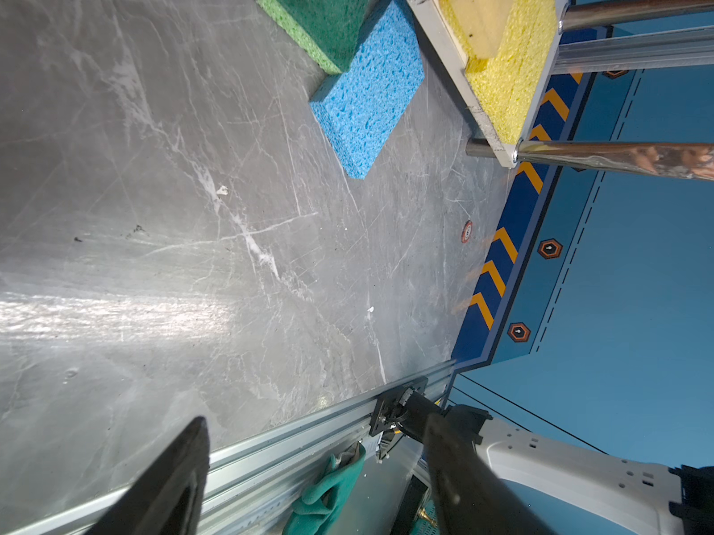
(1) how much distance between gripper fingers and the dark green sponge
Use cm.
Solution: 21 centimetres.
